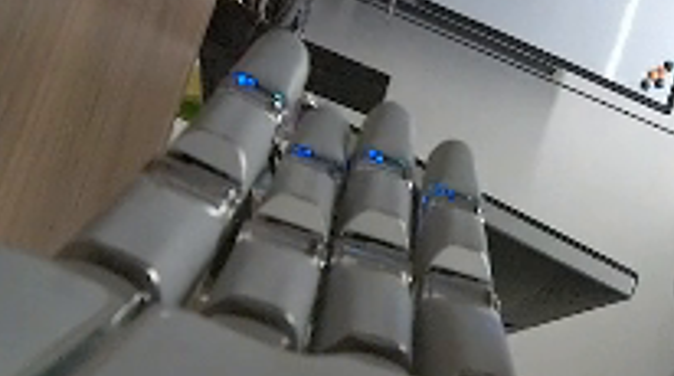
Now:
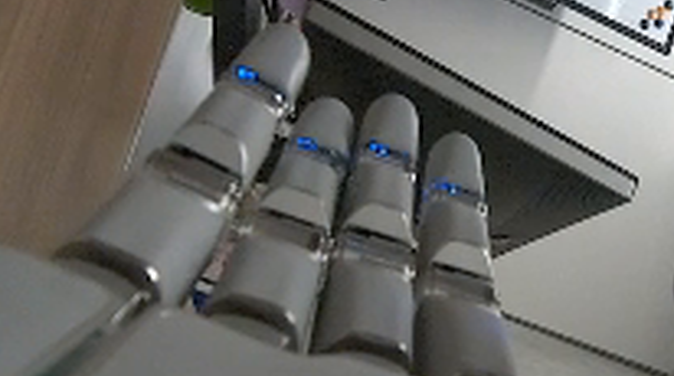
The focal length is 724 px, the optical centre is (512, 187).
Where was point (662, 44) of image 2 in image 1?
[663, 103]
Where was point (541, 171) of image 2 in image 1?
[543, 269]
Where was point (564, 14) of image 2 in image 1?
[565, 77]
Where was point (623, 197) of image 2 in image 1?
[623, 294]
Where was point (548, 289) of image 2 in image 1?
[556, 351]
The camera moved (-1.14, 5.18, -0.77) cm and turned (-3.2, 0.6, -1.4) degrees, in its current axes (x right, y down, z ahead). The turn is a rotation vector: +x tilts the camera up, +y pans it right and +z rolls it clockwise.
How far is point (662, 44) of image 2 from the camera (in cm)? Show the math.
Same point in image 1: (663, 103)
Lens distortion: small, but non-square pixels can throw off triangulation
Depth ~ 210.0 cm
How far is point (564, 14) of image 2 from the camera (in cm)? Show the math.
Same point in image 1: (565, 77)
Lens distortion: small, but non-square pixels can throw off triangulation
Depth ~ 215.5 cm
